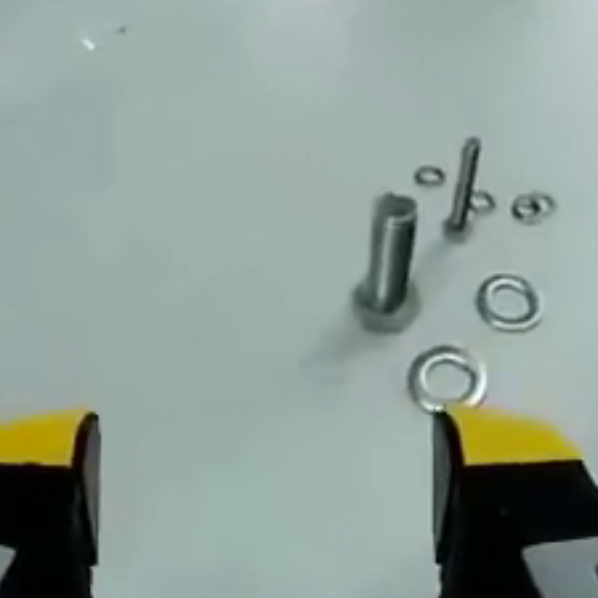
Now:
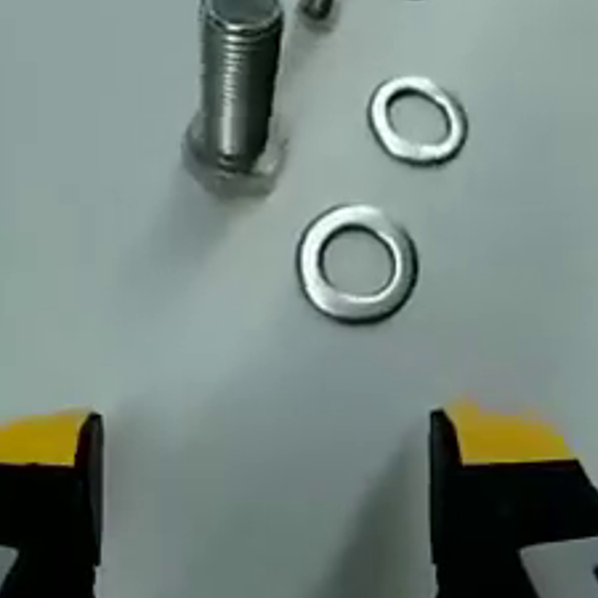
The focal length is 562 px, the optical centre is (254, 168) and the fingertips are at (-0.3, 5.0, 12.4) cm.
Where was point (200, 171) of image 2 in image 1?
[360, 312]
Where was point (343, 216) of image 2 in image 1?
[445, 352]
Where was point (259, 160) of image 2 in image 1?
[397, 310]
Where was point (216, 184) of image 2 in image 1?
[368, 321]
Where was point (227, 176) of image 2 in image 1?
[376, 316]
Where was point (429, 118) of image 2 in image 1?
[520, 302]
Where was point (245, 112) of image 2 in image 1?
[392, 272]
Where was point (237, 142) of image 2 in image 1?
[386, 292]
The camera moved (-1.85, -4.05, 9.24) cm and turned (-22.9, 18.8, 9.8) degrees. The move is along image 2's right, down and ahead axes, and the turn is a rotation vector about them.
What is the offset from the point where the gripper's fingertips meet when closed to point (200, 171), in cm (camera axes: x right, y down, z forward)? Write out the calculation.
Match in image 1: (360, 312)
Lens distortion: small
With the camera's turn undone = (360, 312) rotated by (22.9, -18.8, -9.8) degrees = (175, 79)
Disparity in y = 79 - 171 = -92 px
Pixels from centre = 79 - 168 = -89 px
Depth = (focal length · move down - pixels from centre · move ahead) / disparity = (562 · (-4.05) - (-89) · 9.24) / (-92) = (-2276.1 - (-822.36)) / (-92) = -1453.74 / (-92) = 15.8 cm
Right of the camera = (x - centre x) · depth / focal length = (200 - 254) · 15.8 / 562 = -1.5 cm
Down from the camera = (y - centre y) · depth / focal length = (171 - 168) · 15.8 / 562 = 0.1 cm
From the fingertips = (right, down, depth) - fingertips = (-1.5, 0.1, 15.8) - (-0.3, 5.0, 12.4) = (-1.2, -4.9, 3.4) cm
Between the fingers? no
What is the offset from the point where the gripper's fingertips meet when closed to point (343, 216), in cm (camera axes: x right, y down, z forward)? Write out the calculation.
Match in image 1: (445, 352)
Lens distortion: too large to triangulate
Depth ≈ 16.8 cm
Right of the camera = (x - centre x) · depth / focal length = (343 - 254) · 16.8 / 562 = 2.7 cm
Down from the camera = (y - centre y) · depth / focal length = (216 - 168) · 16.8 / 562 = 1.4 cm
From the fingertips = (right, down, depth) - fingertips = (2.7, 1.4, 16.8) - (-0.3, 5.0, 12.4) = (3.0, -3.6, 4.4) cm
Between the fingers? no
